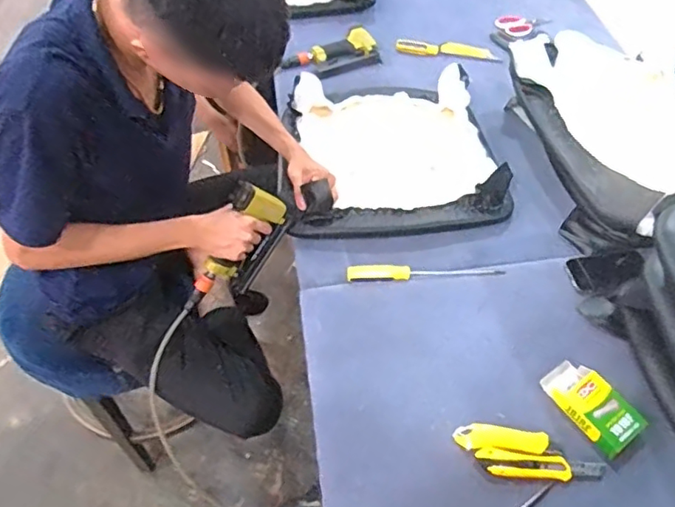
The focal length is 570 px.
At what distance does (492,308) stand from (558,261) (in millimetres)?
200

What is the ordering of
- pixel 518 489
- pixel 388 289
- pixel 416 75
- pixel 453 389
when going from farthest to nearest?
pixel 416 75 → pixel 388 289 → pixel 453 389 → pixel 518 489

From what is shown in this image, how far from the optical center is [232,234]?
1.04 m

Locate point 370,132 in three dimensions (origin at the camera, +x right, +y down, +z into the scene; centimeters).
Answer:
(8.2, -28.4, 134.0)

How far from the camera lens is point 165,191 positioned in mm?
1114

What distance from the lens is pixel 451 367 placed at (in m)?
0.93

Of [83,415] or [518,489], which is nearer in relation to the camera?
[518,489]

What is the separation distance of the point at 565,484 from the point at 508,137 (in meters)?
0.88

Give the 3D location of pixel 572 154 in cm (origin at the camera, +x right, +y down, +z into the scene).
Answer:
(52.2, -21.8, 120.6)

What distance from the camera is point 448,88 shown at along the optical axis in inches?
53.33

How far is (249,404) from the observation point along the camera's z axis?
1.14 metres

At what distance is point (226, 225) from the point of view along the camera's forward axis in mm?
1042

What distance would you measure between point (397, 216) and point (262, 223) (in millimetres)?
270

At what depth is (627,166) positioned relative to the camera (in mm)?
1205

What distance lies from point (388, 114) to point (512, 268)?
516 millimetres

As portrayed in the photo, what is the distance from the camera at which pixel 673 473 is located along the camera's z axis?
822mm

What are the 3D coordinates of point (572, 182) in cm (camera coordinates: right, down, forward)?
(50.7, -15.3, 116.9)

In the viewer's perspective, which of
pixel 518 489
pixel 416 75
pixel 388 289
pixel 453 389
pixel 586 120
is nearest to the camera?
pixel 518 489

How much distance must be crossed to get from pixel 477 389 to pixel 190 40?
2.175 feet

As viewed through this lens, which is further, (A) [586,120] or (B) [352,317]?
(A) [586,120]

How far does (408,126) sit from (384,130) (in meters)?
0.06

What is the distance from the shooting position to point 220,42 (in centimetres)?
72.9

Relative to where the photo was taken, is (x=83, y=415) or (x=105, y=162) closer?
(x=105, y=162)
